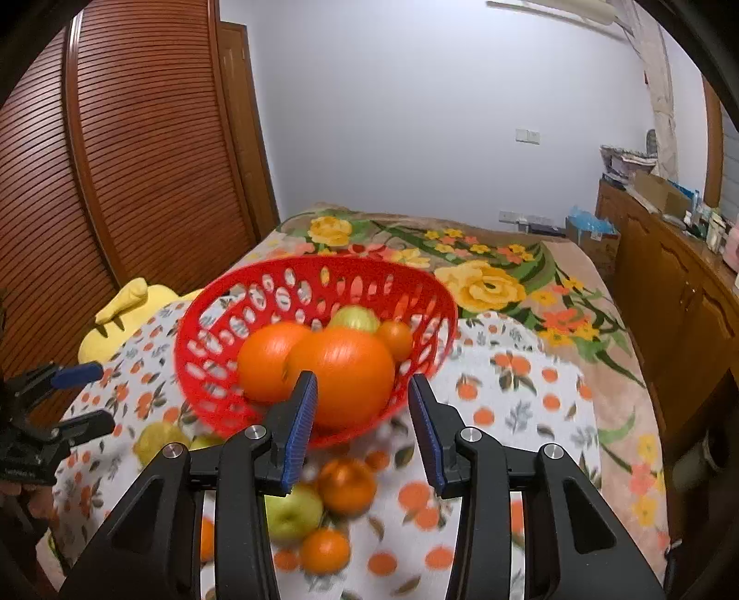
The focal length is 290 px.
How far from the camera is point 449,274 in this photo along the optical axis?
3.061 ft

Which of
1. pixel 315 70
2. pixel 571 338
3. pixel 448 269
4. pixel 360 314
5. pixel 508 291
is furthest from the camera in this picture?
pixel 315 70

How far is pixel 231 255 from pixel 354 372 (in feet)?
3.935

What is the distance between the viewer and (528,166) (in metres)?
1.519

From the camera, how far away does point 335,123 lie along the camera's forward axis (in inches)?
69.52

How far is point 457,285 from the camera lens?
34.52 inches

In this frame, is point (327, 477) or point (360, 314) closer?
point (327, 477)

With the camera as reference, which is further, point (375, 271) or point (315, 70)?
point (315, 70)

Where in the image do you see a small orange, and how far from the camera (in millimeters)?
(346,484), 169 millimeters

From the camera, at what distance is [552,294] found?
0.779 m

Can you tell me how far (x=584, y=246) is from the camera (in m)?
1.231

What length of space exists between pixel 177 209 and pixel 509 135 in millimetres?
1918

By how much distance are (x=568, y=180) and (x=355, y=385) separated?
212.4 centimetres

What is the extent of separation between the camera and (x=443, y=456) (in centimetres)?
7.2

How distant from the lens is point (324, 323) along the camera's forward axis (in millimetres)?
337

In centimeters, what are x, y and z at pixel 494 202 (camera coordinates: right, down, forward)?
(94.7, -73.8, 177.6)

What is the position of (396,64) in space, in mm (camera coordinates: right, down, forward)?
(230, -1597, 1359)

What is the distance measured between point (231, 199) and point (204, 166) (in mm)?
222
